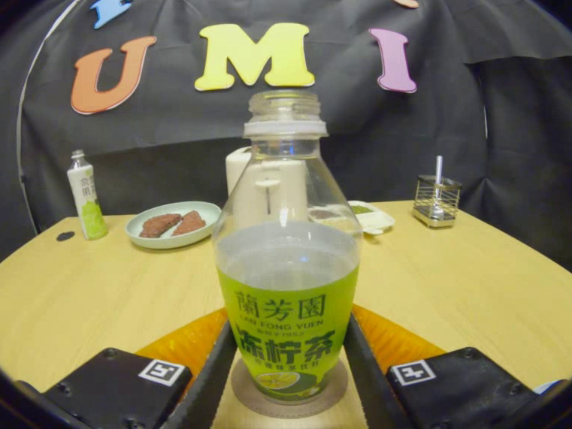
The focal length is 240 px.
How far does the point at (123,234) lie from the point of view of this shot?
[A] 20 cm
[B] 30 cm
[C] 45 cm
[D] 13 cm
=> C
What is the depth value of the point at (340,94)?
[A] 30 cm
[B] 115 cm
[C] 59 cm
=> C
camera to the point at (455,229) distance pls
[A] 43 cm
[B] 25 cm
[C] 8 cm
[D] 14 cm
=> A
Which of the point at (135,105) and the point at (317,333) is at the greater distance from the camera?
[A] the point at (135,105)
[B] the point at (317,333)
=> A
